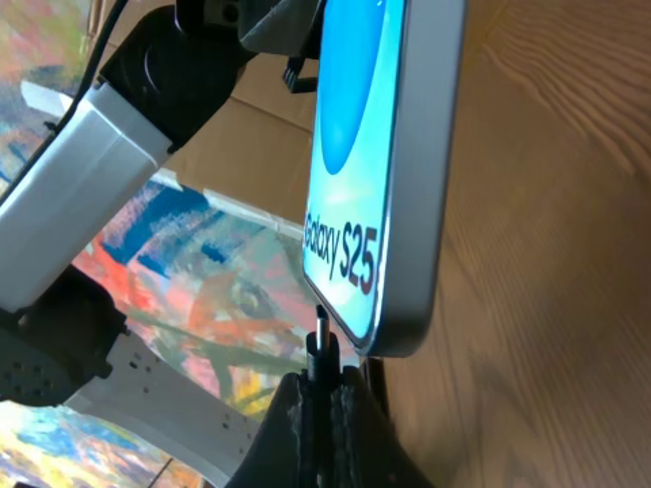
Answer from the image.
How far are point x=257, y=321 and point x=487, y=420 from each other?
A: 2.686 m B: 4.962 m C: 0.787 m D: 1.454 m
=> C
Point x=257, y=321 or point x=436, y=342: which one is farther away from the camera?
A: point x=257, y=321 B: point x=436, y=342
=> A
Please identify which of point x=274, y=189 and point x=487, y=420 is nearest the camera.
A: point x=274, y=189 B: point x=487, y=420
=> B
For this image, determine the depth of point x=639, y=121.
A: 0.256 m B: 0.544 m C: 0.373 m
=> C
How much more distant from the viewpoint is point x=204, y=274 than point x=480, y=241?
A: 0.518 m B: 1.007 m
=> A
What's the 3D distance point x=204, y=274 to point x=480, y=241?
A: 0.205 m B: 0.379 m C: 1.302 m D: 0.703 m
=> D
